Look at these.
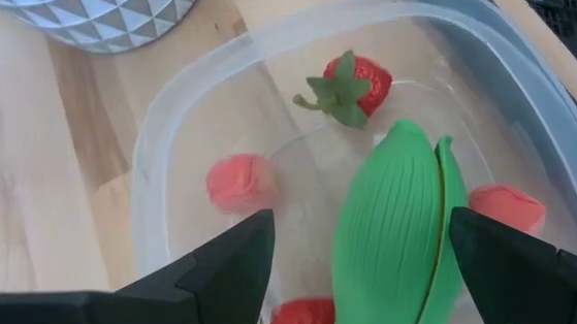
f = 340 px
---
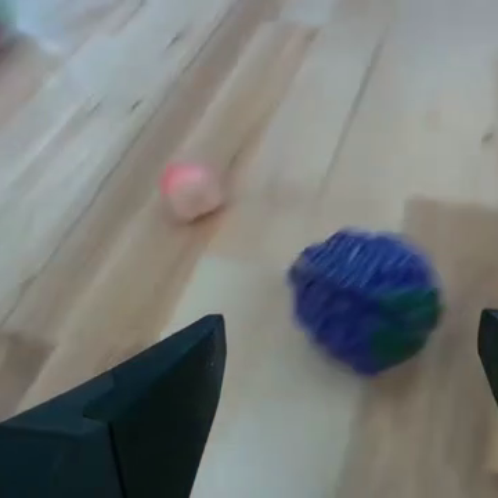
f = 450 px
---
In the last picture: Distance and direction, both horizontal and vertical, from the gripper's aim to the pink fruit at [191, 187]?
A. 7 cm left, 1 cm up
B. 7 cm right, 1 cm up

A.

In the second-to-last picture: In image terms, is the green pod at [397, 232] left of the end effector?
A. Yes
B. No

B.

